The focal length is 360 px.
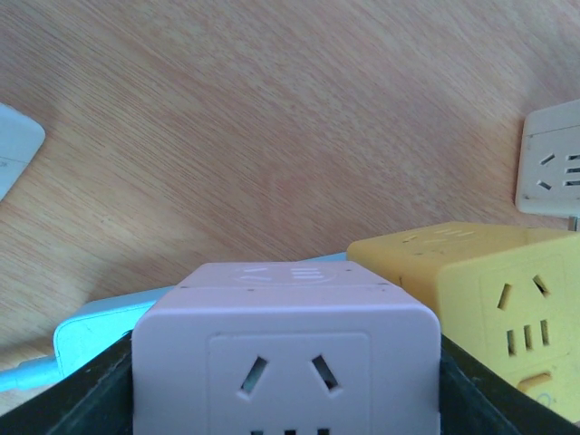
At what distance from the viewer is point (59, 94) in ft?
0.478

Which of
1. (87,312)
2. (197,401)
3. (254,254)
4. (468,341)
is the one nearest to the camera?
(197,401)

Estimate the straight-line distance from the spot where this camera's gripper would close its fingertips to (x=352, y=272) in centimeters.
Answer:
2.9

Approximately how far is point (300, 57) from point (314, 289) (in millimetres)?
127

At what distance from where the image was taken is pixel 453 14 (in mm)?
192

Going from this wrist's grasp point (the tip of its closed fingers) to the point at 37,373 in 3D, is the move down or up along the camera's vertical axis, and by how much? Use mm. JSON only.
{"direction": "down", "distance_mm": 25}

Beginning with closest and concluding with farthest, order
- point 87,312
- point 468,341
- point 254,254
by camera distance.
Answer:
point 468,341 → point 87,312 → point 254,254

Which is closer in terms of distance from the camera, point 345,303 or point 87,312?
point 345,303

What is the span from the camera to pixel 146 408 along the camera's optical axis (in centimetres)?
6.8

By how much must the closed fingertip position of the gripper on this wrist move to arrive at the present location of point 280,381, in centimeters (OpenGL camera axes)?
(-0.2, 0.2, 2.7)

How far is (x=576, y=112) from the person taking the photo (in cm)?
17.2

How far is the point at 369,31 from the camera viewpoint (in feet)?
0.589

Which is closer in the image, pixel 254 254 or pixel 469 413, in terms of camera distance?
pixel 469 413

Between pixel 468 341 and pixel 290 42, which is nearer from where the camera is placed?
pixel 468 341

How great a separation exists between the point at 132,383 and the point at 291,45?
0.155m

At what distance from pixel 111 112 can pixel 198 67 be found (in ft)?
0.141

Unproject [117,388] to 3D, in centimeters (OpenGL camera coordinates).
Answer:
(-3.2, -3.2, -6.6)

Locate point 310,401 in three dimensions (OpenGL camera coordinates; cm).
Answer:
(0.5, -3.6, -6.9)

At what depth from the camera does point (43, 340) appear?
0.481ft

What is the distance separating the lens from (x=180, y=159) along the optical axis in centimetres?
15.9

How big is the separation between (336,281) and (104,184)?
112mm

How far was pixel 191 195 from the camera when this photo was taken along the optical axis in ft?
0.526

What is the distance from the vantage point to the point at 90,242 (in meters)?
0.150

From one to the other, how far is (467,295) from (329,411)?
53mm

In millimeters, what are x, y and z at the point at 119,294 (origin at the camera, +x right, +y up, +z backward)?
(-73, -35, -154)

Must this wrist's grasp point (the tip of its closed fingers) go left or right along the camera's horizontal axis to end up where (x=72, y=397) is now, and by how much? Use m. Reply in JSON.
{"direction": "left", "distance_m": 0.037}

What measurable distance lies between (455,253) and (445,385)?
0.048m
